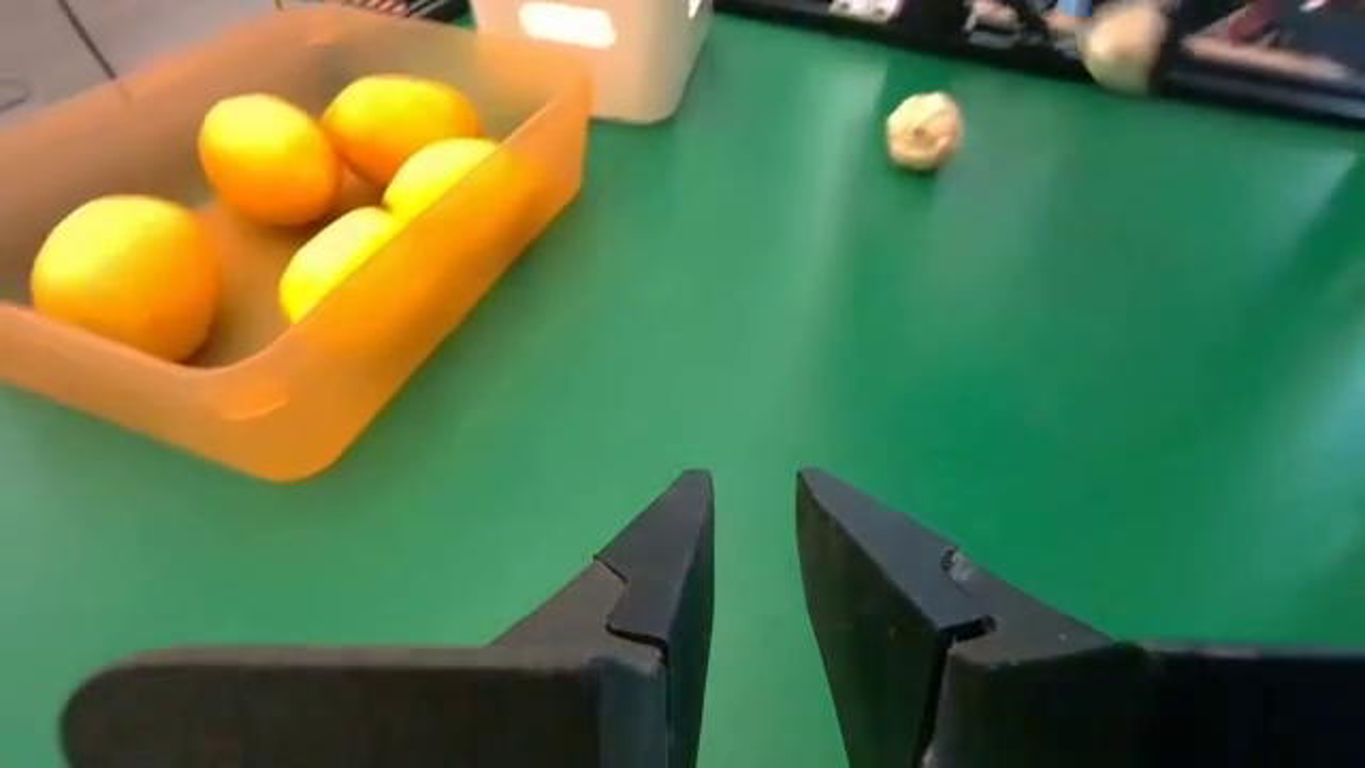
Input: How distant is the whitish garlic bulb at (926, 118) from the orange fruit at (124, 267)? Reply in plain English.
Output: From the orange fruit at (124, 267) to the whitish garlic bulb at (926, 118) it is 0.402 metres.
Input: Can you estimate how wide the whitish garlic bulb at (926, 118) actually is? Reply in plain English.
Output: In reality, the whitish garlic bulb at (926, 118) is 0.043 metres wide.
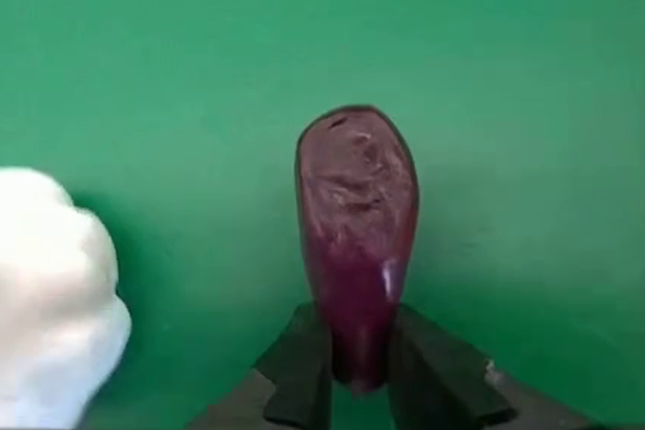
Input: Can you estimate how wide the long purple eggplant at (358, 194) actually is? Reply in plain English.
Output: In reality, the long purple eggplant at (358, 194) is 0.020 metres wide.
